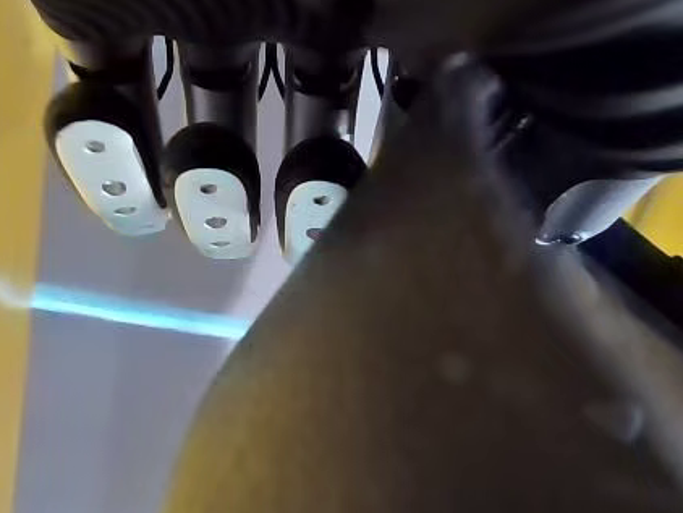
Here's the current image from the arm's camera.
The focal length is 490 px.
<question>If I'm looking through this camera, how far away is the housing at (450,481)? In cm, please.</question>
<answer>That's 8 cm.</answer>
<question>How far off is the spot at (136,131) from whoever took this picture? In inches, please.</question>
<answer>4 in.</answer>
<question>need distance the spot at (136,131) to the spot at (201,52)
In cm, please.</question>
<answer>Straight line: 2 cm.</answer>
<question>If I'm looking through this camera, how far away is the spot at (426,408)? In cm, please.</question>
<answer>I'd say 8 cm.</answer>
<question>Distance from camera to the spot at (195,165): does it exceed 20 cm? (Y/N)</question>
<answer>N</answer>
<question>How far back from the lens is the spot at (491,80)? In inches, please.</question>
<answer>I'd say 3 in.</answer>
